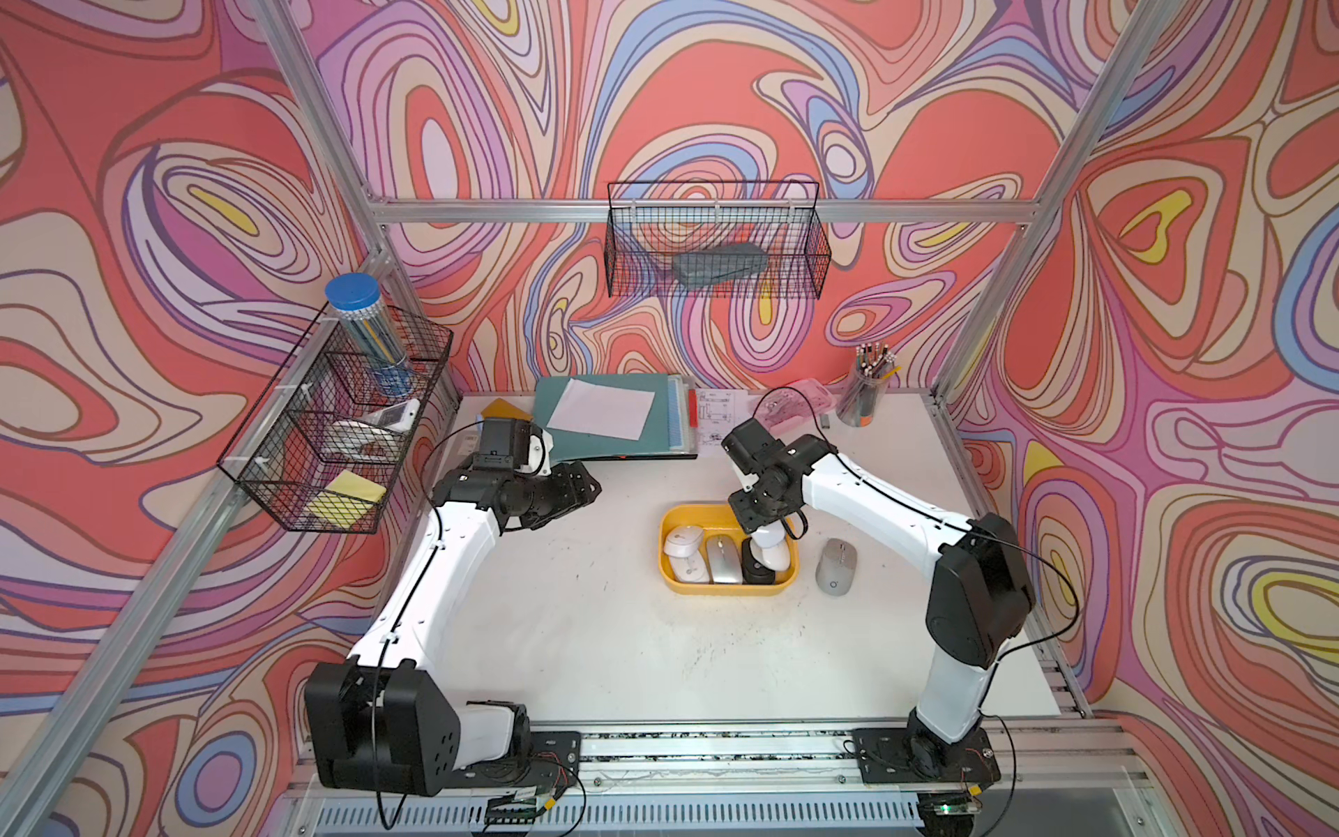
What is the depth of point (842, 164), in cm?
88.4
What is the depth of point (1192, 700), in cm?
66.3
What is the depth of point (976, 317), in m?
1.095
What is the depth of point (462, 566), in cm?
49.9
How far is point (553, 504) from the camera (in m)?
0.714
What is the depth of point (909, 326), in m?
1.141
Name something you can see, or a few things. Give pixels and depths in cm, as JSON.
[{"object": "white tape dispenser", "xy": [375, 434], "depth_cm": 71.8}, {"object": "mesh pen cup", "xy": [858, 405], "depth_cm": 114.0}, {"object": "blue lid pencil jar", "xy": [364, 314], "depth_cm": 72.4}, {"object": "white paper sheet", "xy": [590, 408], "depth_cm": 116.6}, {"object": "dark eraser in basket", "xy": [694, 268], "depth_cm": 90.4}, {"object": "green folder stack", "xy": [669, 429], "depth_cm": 112.4}]
